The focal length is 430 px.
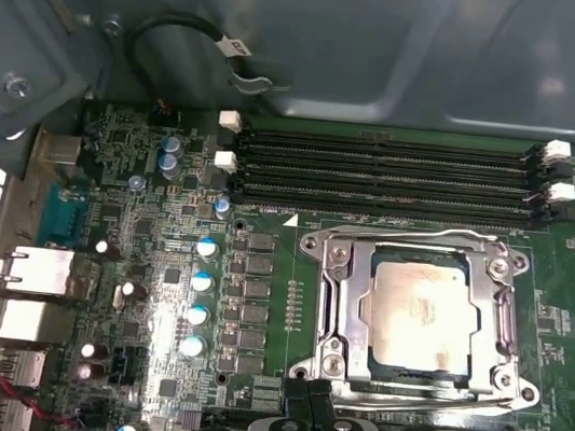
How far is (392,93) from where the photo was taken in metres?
0.19

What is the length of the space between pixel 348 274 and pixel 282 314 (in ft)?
0.11

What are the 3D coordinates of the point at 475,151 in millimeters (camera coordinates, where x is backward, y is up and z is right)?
(-205, 30, 89)

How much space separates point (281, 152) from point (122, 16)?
8.5cm

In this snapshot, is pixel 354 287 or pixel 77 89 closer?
pixel 77 89

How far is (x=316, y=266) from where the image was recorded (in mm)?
188

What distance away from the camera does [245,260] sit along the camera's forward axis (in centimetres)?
18.6

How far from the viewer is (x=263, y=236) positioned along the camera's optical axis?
18.5 centimetres

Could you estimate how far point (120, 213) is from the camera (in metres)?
0.19

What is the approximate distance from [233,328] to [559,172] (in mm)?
155

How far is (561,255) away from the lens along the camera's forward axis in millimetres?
194

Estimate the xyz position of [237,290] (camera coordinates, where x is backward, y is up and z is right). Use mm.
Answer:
(-182, -32, -21)

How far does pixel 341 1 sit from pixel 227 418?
0.517 feet

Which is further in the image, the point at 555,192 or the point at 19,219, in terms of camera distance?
the point at 555,192

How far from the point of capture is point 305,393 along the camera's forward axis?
0.14 metres

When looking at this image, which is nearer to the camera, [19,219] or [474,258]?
[19,219]

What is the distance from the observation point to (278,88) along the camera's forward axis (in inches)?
7.82

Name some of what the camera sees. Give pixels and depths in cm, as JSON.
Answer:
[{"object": "green board", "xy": [153, 283], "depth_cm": 18.2}, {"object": "cpu cover", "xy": [338, 295], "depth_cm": 17.9}]
